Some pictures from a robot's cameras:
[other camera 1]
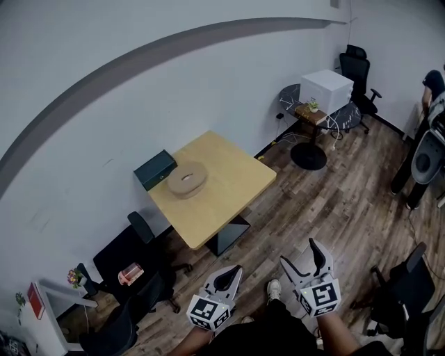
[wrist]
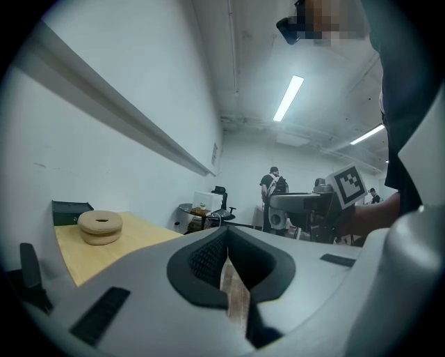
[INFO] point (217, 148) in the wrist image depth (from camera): 2.93 m
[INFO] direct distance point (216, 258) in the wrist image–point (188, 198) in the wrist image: 1.93 m
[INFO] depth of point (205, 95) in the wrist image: 1.57 m
